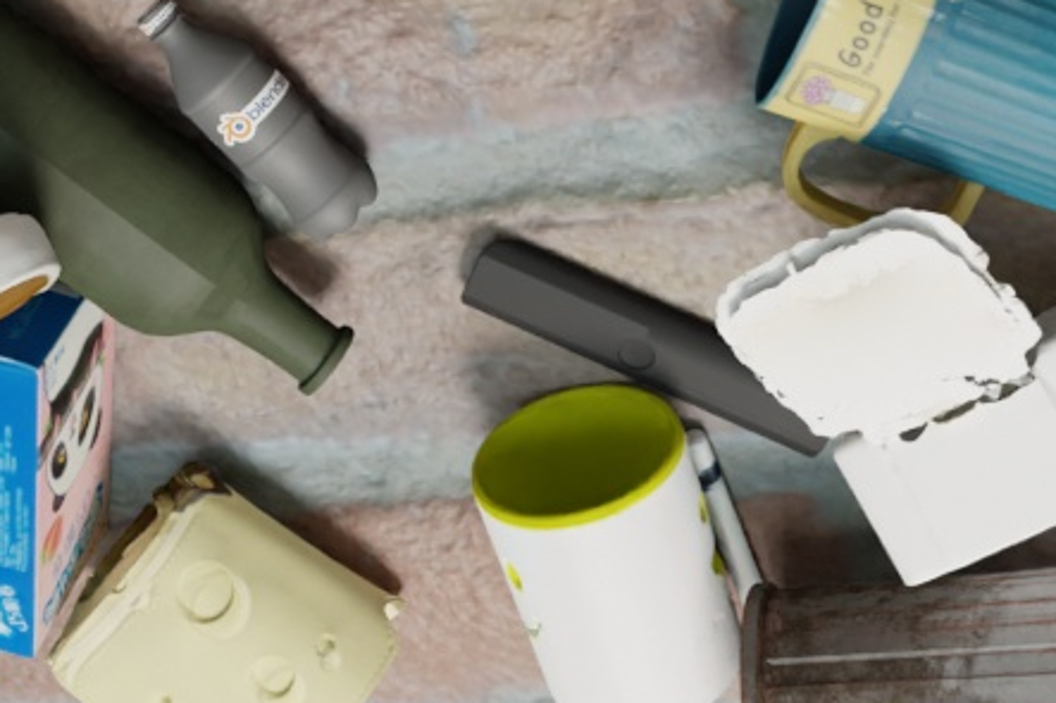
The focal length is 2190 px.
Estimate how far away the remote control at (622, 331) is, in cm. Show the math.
Opposite edges: (464, 277), (824, 440)
True size across the line of sight ≈ 15.0 cm
Size in the image = √((824 − 464)² + (440 − 277)²) = 395 px
Depth = focal length × true size ÷ size in the image = 2190 × 15.0 ÷ 395 = 83.2 cm
